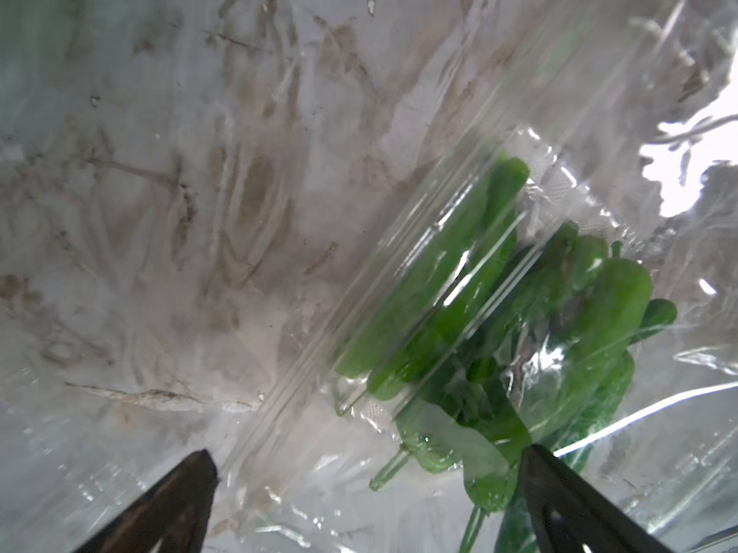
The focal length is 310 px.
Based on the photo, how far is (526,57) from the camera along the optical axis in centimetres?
11.6

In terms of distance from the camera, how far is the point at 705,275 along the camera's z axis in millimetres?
142

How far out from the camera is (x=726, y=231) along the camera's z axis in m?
0.137

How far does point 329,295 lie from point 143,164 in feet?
0.277

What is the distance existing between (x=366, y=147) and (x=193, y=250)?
80 mm

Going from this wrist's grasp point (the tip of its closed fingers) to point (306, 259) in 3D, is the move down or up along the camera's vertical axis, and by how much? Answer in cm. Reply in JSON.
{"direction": "up", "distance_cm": 6.0}

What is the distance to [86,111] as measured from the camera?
114 mm

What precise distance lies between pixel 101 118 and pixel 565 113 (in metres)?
0.173

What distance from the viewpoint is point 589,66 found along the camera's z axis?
11.8 centimetres

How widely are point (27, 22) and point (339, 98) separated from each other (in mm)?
105

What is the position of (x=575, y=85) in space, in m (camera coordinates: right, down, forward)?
(0.078, -0.067, 0.119)

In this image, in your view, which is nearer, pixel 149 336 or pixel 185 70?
pixel 185 70

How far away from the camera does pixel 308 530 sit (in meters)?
0.168

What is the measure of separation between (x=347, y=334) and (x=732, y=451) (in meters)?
0.224

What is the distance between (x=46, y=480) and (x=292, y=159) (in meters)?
0.193

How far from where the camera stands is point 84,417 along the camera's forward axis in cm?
14.4

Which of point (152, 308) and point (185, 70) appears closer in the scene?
point (185, 70)

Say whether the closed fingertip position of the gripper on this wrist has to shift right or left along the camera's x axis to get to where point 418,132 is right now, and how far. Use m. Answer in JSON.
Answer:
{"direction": "right", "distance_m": 0.019}

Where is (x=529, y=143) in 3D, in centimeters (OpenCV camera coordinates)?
(6.3, -4.9, 12.4)

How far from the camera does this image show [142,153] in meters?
0.118

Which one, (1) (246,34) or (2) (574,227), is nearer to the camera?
(1) (246,34)

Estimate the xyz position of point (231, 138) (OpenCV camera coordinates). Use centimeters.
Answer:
(-5.1, -4.8, 11.8)

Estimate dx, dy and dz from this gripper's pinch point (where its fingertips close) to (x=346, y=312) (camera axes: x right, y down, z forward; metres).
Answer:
(-0.010, -0.038, 0.044)

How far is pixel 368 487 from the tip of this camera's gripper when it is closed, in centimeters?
8.6

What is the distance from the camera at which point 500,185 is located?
0.125 metres
